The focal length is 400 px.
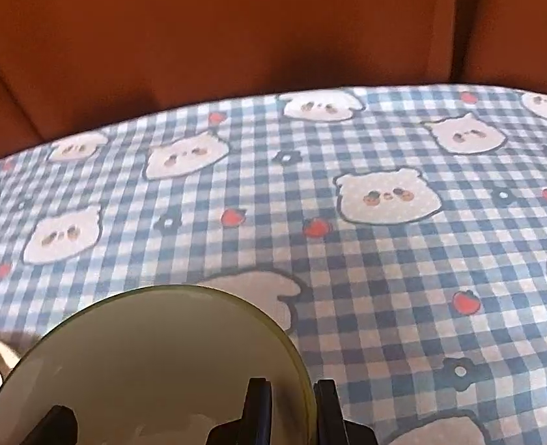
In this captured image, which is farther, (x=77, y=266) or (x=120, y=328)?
(x=77, y=266)

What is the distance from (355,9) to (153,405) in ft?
1.55

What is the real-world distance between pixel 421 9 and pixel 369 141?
195mm

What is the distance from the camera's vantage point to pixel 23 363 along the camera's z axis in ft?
0.43

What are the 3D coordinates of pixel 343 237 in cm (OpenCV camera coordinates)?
(6.0, 1.2, 34.5)

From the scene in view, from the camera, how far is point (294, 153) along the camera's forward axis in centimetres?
43.9

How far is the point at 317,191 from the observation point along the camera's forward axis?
390 mm

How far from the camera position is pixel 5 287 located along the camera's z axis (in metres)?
0.35

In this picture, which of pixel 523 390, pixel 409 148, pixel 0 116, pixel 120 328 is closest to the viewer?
pixel 120 328

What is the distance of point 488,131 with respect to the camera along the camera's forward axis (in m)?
0.45

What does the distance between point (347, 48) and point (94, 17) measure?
1.056ft

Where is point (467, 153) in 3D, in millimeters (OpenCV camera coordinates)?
(219, -86, 419)

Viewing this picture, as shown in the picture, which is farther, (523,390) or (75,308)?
(75,308)

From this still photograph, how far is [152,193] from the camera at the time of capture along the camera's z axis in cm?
41.9

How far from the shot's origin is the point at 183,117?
0.52m

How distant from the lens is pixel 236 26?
45.8cm

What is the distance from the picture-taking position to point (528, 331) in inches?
10.20

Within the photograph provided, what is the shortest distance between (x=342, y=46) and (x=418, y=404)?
0.43m

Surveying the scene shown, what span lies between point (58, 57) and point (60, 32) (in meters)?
0.04

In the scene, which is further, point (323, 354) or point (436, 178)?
point (436, 178)

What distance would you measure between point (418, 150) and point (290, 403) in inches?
14.87

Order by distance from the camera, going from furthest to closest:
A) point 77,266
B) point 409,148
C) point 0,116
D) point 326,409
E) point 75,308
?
point 0,116
point 409,148
point 77,266
point 75,308
point 326,409

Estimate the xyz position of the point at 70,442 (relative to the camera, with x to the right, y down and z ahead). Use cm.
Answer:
(-8.2, 8.3, 12.6)
